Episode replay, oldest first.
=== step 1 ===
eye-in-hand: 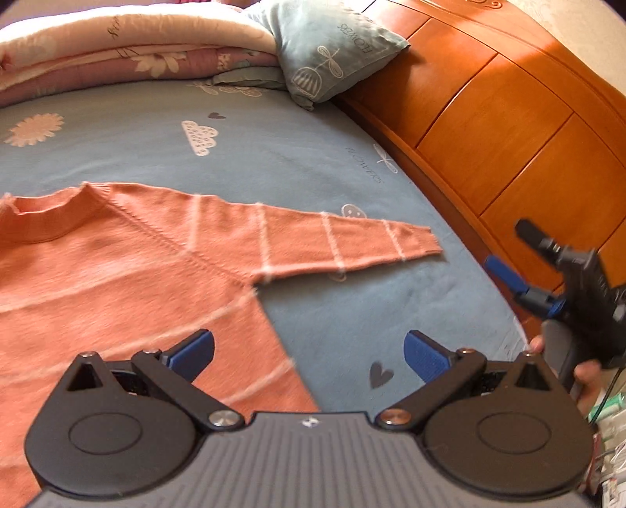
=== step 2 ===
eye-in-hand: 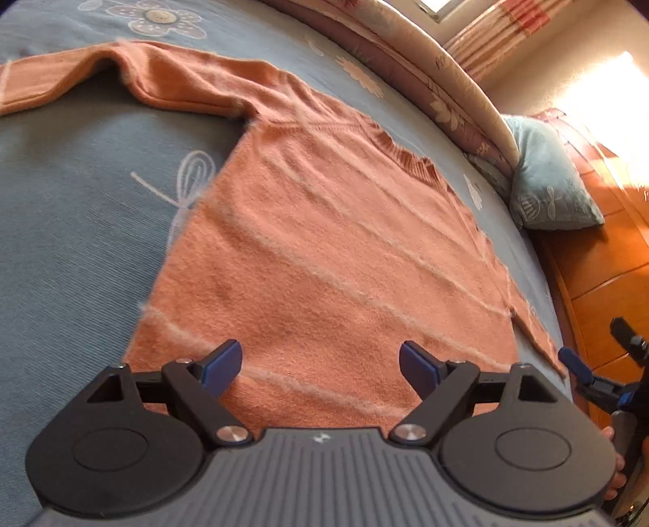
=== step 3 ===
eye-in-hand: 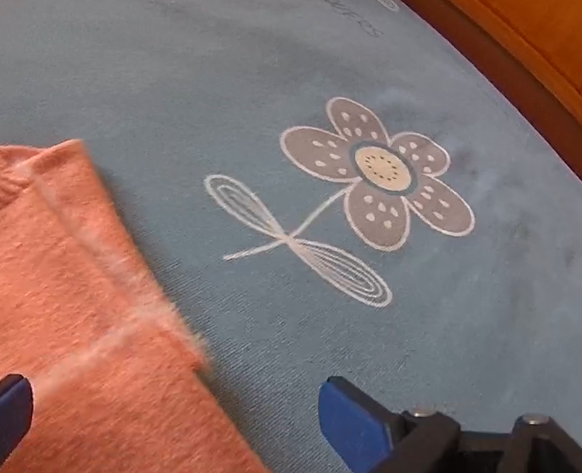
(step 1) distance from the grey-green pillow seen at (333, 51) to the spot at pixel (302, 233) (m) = 0.60
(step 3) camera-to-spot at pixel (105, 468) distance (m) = 0.17
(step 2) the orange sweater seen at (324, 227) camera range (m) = 0.26
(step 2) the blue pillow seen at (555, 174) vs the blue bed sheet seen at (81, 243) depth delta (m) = 0.70
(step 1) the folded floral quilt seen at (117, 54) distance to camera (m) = 0.49
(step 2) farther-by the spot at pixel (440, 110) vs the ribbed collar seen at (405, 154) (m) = 0.38
